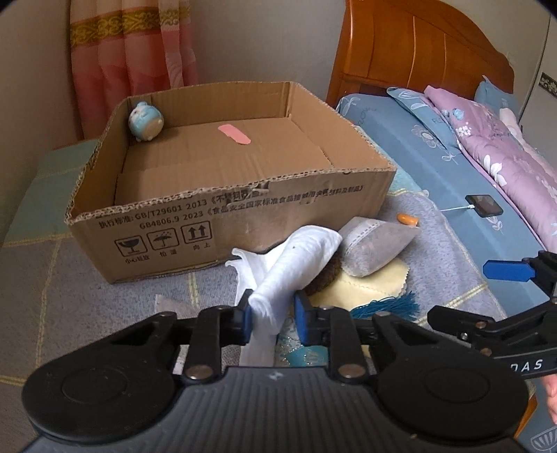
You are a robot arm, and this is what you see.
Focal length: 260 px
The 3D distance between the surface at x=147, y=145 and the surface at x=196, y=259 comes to 7.8 inches.
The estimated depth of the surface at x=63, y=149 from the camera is 11.9 inches.
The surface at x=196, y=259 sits 7.7 inches from the camera.
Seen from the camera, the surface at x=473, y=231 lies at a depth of 20.1 inches.
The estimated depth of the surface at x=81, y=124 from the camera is 18.8 inches.
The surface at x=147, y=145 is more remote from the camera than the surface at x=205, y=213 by 5.3 inches.
